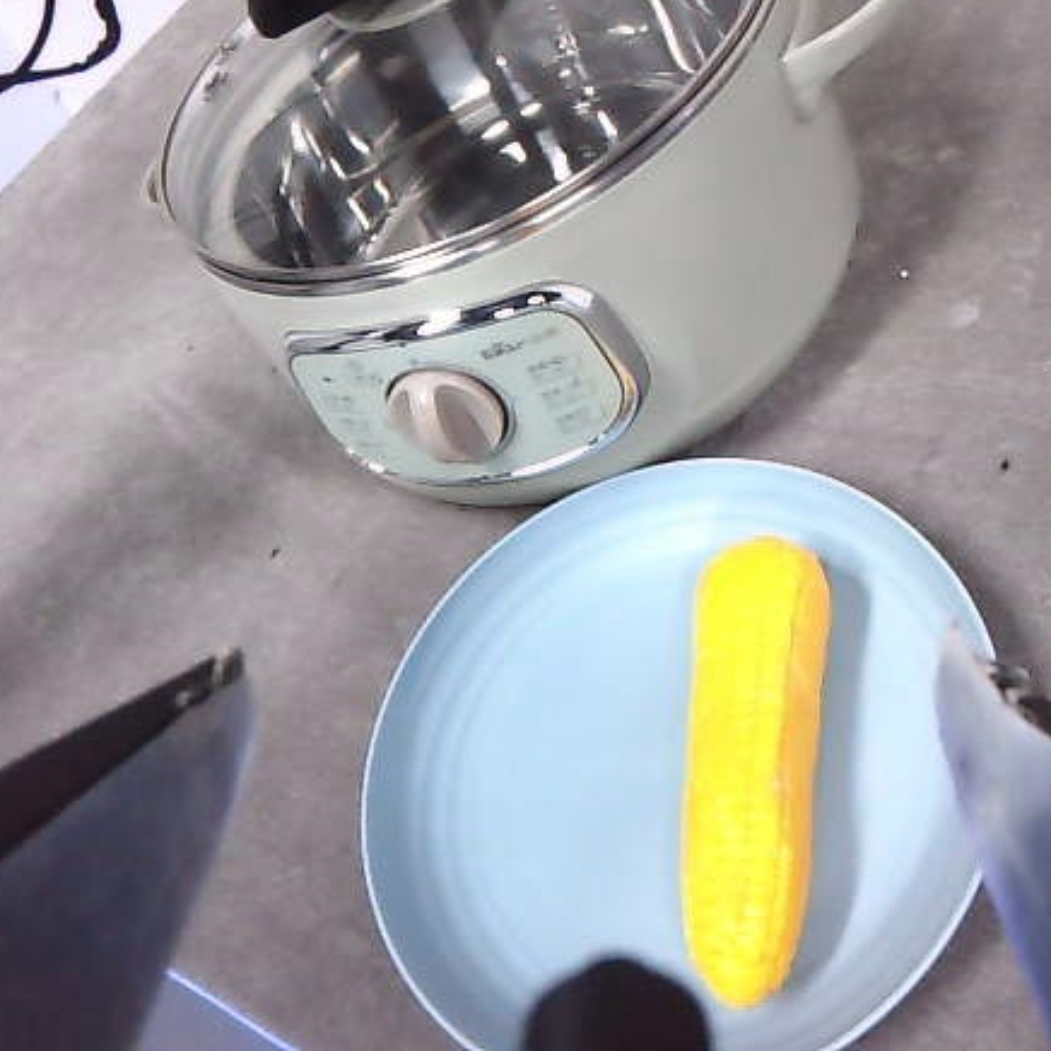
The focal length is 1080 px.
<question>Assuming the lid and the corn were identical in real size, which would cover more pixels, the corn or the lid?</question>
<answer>The corn</answer>
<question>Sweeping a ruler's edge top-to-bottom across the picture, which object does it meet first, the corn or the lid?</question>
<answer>The lid</answer>
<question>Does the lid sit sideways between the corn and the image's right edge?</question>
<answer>No</answer>
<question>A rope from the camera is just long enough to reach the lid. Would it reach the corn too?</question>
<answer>Yes</answer>
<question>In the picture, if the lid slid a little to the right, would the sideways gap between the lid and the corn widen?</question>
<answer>No</answer>
